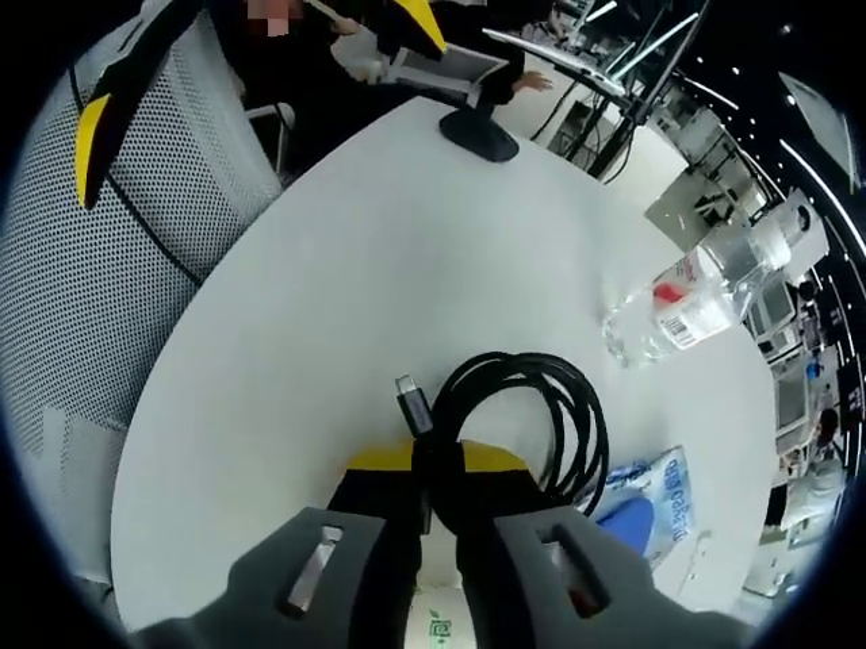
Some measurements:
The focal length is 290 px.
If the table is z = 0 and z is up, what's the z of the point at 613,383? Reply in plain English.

Its height is 0.0 centimetres.

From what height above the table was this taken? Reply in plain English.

It's 15.9 centimetres up.

